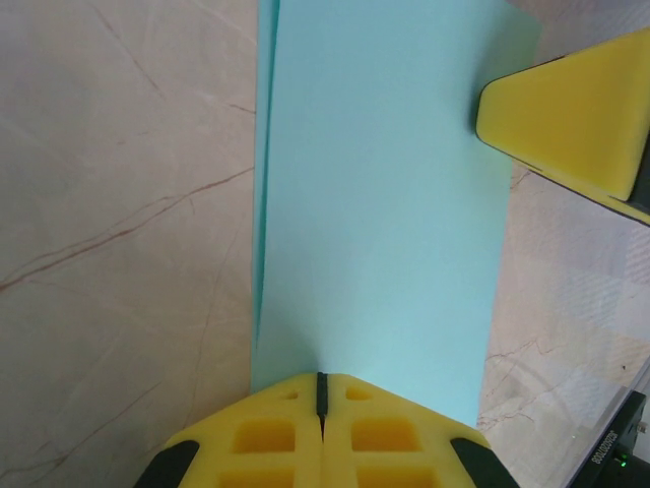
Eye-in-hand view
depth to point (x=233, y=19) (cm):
6.3
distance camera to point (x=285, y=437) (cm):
7.1
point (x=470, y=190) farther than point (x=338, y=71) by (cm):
4.0
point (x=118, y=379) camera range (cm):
6.4
